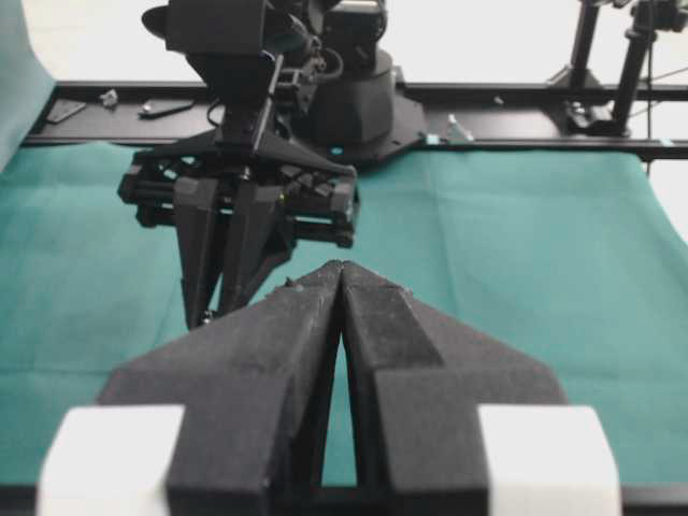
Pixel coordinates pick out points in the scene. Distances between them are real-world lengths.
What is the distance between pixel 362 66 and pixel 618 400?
37.3 centimetres

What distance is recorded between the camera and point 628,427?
1.463ft

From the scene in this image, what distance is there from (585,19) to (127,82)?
0.538 metres

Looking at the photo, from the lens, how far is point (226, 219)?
1.115ft

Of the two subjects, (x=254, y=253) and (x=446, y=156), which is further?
(x=446, y=156)

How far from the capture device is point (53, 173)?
636 millimetres

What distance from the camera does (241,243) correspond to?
32.2 cm

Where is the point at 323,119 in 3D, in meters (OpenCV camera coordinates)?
(-0.008, -0.131, 0.671)

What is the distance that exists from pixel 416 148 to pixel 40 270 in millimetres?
374

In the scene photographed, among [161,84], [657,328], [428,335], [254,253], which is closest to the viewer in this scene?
[428,335]

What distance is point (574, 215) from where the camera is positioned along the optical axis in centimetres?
61.3

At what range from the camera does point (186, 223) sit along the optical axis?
1.080 ft

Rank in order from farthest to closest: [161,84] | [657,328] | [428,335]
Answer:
[161,84] > [657,328] > [428,335]

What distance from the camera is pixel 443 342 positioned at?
7.3cm

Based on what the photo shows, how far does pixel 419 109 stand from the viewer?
751 millimetres

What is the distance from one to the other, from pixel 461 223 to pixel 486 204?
0.040 m

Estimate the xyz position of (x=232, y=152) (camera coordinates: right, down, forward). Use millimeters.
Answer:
(-49, -51, 341)

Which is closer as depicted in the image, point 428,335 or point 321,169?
point 428,335

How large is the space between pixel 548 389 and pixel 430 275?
488mm

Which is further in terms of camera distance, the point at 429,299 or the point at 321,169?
the point at 429,299

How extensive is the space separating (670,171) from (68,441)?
0.757m

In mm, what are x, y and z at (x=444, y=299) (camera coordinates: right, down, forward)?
(86, 35, 521)

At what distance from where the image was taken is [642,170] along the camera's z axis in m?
0.674
